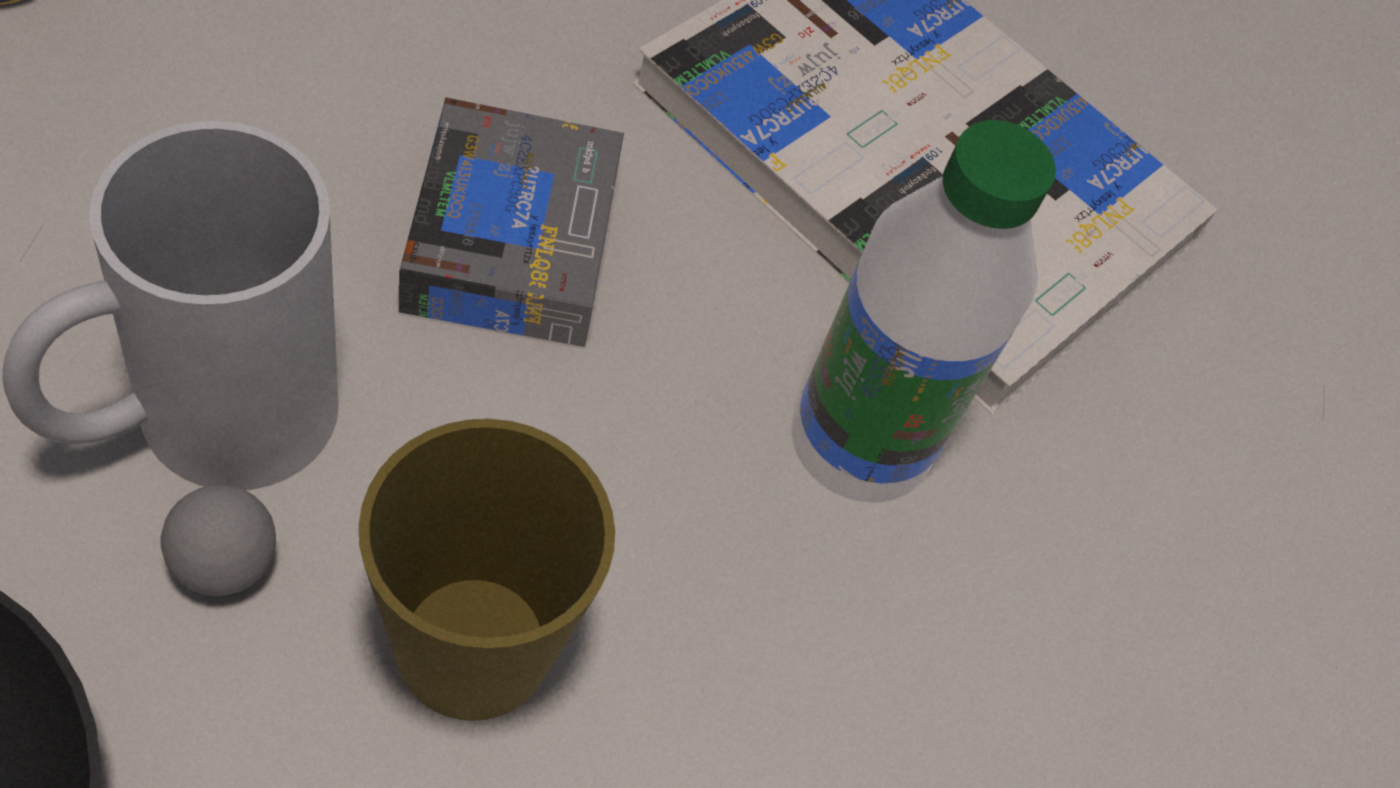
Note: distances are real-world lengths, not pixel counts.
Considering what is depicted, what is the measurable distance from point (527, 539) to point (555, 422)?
0.076 m

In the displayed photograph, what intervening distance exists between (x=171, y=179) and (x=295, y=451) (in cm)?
10.0

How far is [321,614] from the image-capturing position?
1.693ft

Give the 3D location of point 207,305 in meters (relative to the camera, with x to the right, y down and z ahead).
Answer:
(-0.138, -0.025, 0.441)

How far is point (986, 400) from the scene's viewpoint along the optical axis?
1.980 feet

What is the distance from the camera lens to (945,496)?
1.906 feet

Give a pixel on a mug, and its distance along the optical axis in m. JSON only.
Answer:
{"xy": [204, 354], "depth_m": 0.462}

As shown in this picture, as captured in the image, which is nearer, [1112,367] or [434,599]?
[434,599]

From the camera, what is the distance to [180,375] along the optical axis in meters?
0.473

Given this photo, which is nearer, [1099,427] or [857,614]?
[857,614]

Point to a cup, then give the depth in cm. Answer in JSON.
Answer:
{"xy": [483, 560], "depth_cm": 51.8}

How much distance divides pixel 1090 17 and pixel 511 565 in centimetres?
39.9

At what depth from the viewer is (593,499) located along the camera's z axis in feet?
1.509

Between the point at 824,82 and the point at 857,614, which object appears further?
the point at 824,82

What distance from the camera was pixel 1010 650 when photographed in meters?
0.552

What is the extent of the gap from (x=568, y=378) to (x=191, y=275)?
0.450 ft

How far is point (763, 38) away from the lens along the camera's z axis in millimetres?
658

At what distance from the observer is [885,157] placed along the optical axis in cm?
63.5

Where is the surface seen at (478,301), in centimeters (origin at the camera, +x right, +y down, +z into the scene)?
(-8.0, -3.4, 57.0)
